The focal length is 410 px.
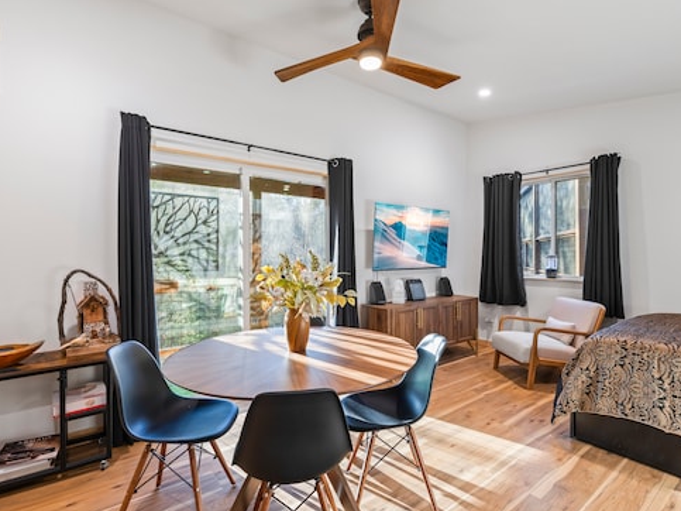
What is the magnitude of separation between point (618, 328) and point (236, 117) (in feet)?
11.2

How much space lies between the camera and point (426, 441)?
2778mm

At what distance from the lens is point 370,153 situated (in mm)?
4432

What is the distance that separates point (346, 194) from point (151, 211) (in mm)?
1767

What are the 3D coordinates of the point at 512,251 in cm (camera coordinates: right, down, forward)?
(219, -5, 503)

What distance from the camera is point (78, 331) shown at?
271 cm

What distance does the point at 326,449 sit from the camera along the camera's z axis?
59.2 inches

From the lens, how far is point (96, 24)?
2.76 m

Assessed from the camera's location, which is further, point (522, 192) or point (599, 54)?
point (522, 192)

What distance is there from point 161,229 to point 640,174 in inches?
190

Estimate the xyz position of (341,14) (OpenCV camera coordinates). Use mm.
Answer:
(18, -1748, 2933)

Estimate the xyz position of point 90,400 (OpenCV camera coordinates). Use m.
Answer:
(-1.51, 0.88, 2.55)

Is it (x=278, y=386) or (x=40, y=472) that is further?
(x=40, y=472)

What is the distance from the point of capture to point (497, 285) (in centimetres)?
517

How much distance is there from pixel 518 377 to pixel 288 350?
290cm

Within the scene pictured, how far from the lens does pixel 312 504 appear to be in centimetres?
214

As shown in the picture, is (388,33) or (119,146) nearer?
(388,33)

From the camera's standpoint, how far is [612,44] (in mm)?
3200

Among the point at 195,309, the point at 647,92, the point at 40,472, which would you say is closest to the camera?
the point at 40,472

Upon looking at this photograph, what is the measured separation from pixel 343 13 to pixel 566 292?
13.0ft

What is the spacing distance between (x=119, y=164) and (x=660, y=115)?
16.9 ft

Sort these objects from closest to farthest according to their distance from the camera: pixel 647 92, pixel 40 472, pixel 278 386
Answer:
pixel 278 386
pixel 40 472
pixel 647 92

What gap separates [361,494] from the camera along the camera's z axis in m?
2.15
